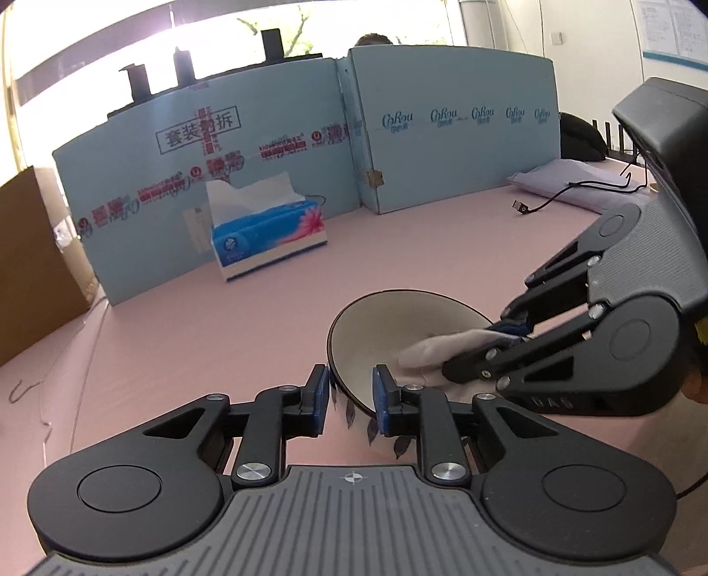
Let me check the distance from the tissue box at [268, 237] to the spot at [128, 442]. ~39.1 centimetres
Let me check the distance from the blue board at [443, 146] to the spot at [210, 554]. ~59.3 centimetres
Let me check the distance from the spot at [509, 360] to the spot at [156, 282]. ~52.0 centimetres
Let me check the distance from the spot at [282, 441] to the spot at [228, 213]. ~42.7 centimetres
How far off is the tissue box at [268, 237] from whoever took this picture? ~42.9 centimetres
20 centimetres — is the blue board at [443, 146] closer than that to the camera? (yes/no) No
